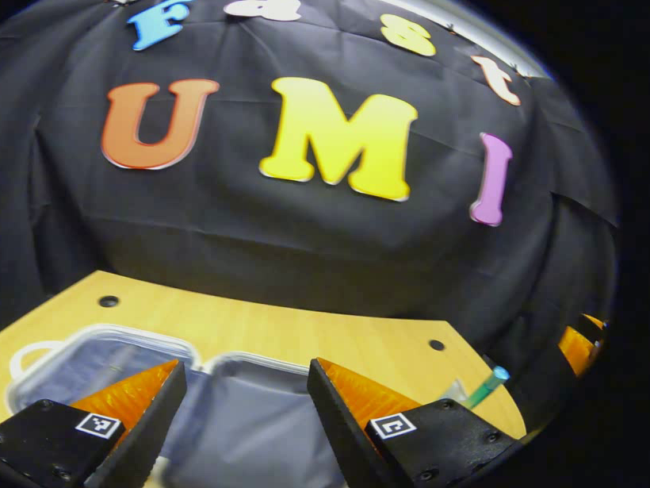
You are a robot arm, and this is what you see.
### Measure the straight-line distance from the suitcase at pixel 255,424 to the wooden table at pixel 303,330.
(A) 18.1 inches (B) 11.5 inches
B

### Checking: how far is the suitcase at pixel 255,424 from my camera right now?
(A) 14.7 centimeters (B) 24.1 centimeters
B

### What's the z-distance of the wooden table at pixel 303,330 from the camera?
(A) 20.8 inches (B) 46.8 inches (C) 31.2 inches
A

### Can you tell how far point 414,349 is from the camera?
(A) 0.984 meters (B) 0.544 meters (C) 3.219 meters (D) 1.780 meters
B

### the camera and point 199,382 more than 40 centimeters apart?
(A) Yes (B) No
B

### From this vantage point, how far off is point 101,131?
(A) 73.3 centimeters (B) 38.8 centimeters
B

